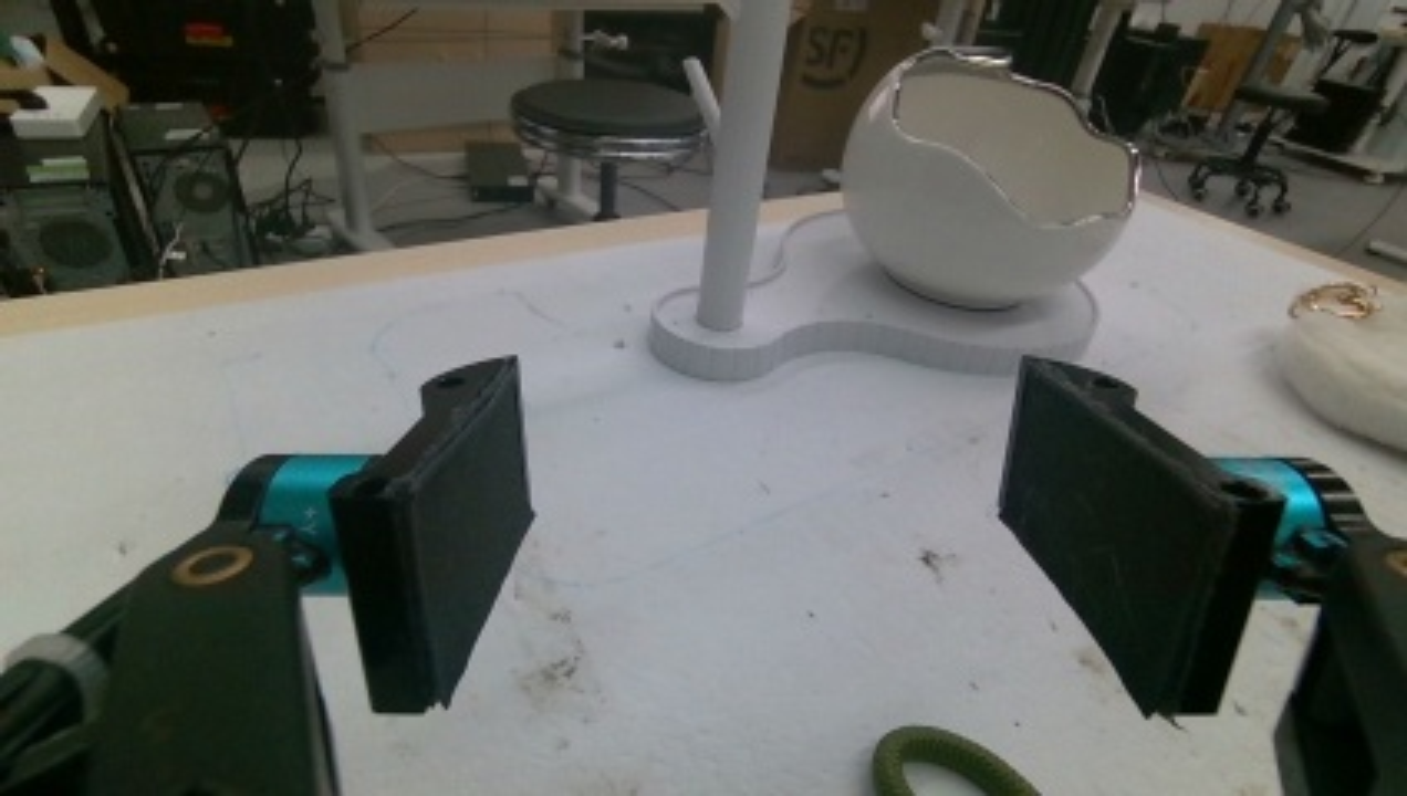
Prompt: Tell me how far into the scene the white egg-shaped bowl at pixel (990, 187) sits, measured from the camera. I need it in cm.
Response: approximately 29.5 centimeters

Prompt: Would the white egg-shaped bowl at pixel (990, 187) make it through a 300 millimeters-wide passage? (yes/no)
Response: yes

